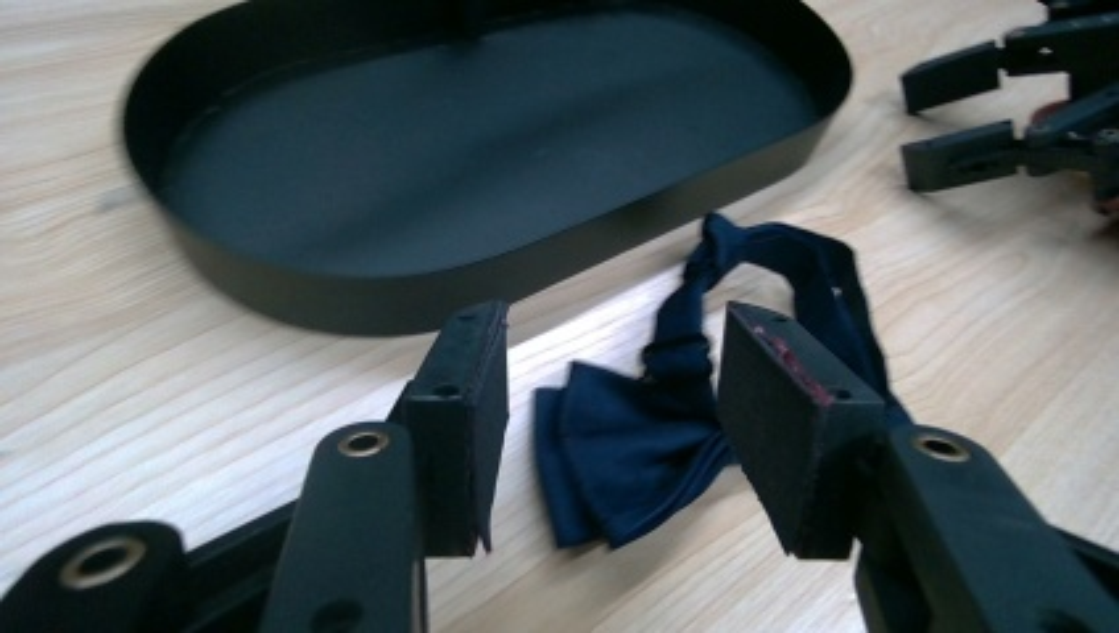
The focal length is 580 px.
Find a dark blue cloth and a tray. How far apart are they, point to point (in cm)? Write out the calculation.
Dark blue cloth: pixel (632, 441), depth ≈ 15.6 cm
Tray: pixel (402, 156), depth ≈ 21.9 cm
Difference across the image ≈ 12.5 cm
Depth difference = 21.9 - 15.6 = 6.3 cm
Distance = sqrt(difference across the image^2 + depth difference^2) = sqrt(12.5^2 + 6.3^2) = 14.0 cm
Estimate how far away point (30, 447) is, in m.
0.143
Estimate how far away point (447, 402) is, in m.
0.073
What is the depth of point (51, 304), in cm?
16.6
